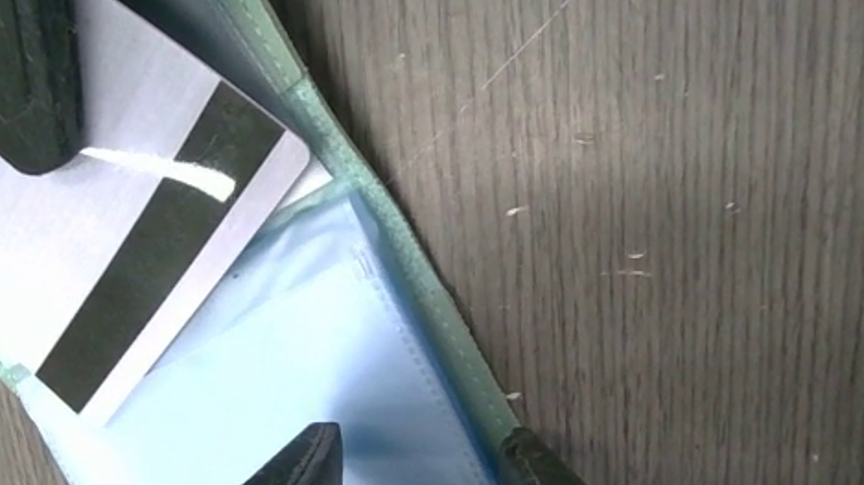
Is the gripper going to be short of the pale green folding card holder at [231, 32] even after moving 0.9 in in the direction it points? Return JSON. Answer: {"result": true}
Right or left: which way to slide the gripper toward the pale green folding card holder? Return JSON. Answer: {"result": "left"}
